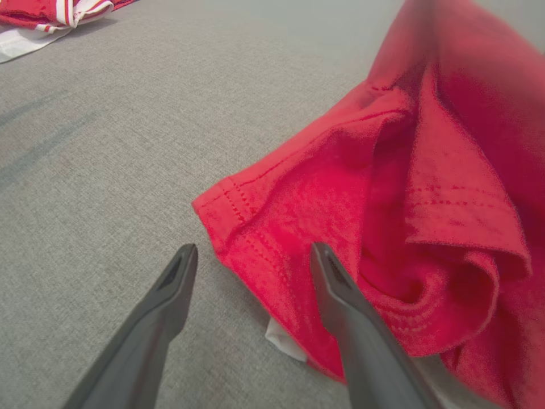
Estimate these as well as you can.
**Question:** What is the distance between the camera and the spot at (x=143, y=167)?
A: 302 mm B: 175 mm C: 520 mm
**Answer:** B: 175 mm

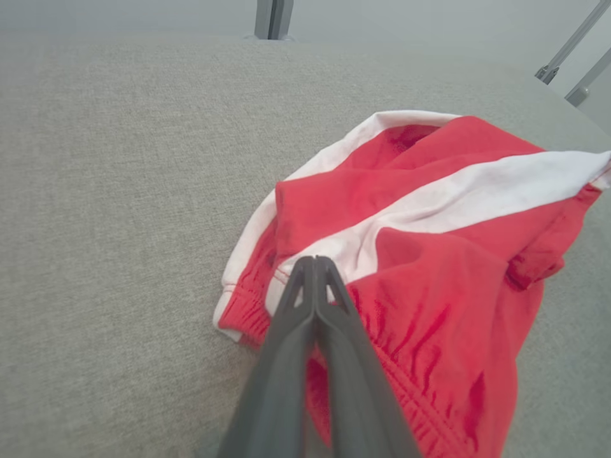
**Question:** What is the distance between the camera and the spot at (x=38, y=124)?
A: 185 mm B: 1799 mm C: 842 mm D: 395 mm
**Answer:** A: 185 mm

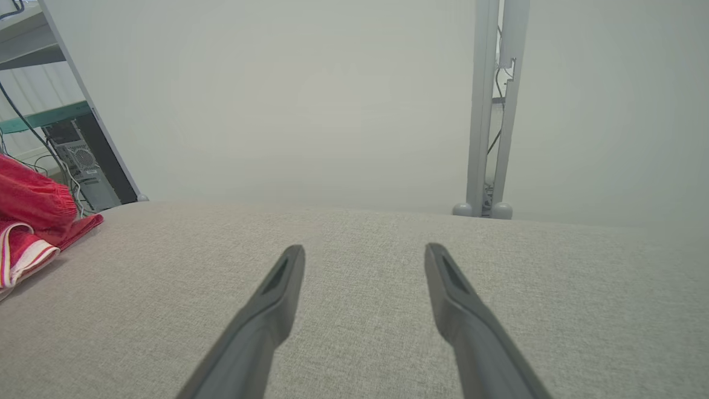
**Question:** What is the distance between the camera and the grey frame post near (x=492, y=100)?
A: 531 mm B: 758 mm
**Answer:** A: 531 mm

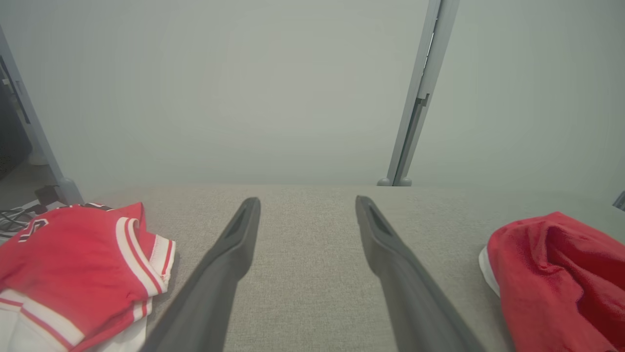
**Question:** What is the distance between the camera and the spot at (x=415, y=306)?
A: 29 mm B: 6 mm C: 60 mm D: 13 mm
**Answer:** C: 60 mm

